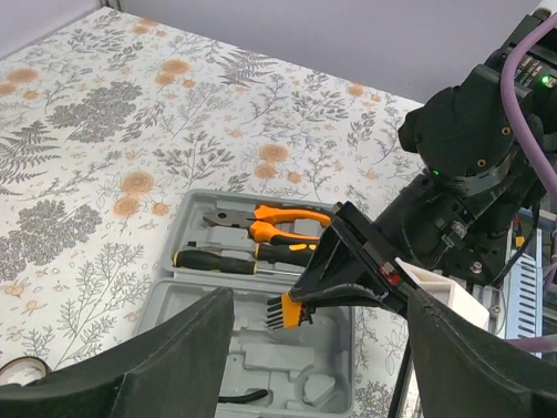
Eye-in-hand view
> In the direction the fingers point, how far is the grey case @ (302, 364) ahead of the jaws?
8.5 centimeters
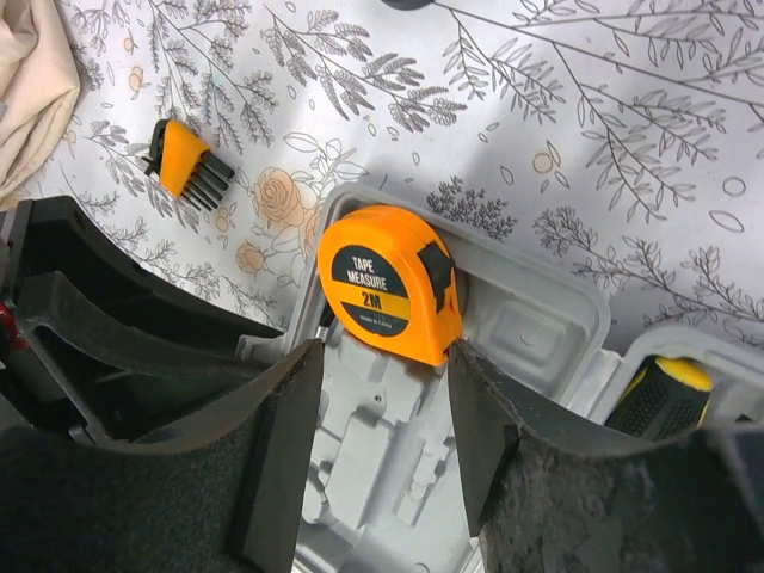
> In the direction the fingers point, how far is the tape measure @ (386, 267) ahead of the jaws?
3.5 centimeters
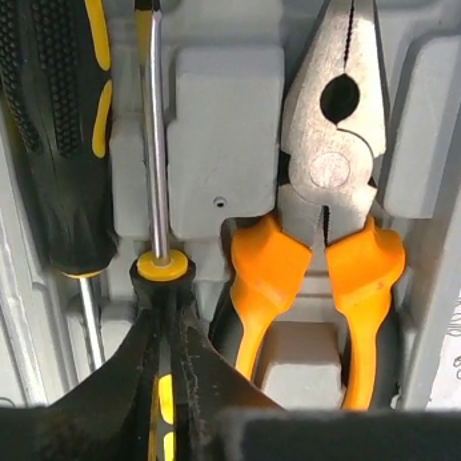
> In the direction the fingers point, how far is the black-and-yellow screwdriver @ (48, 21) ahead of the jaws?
2.0 centimeters
